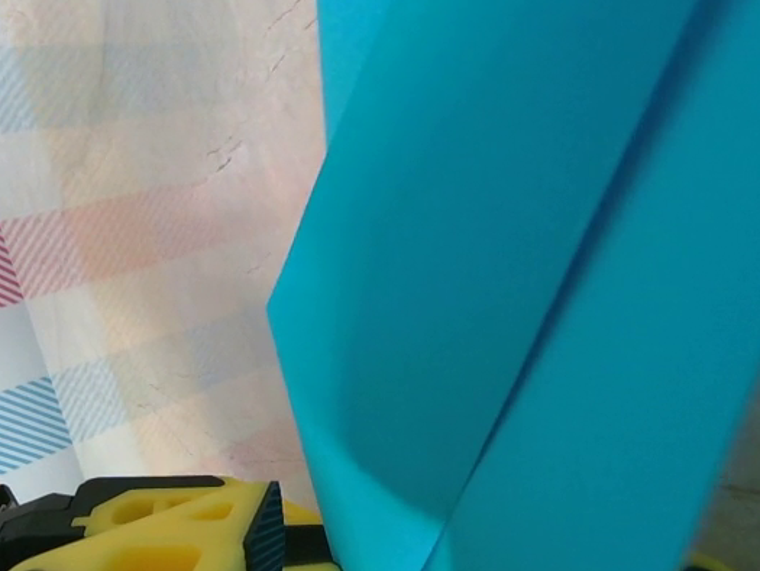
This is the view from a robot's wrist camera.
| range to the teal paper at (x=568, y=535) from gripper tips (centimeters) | 3.4 |
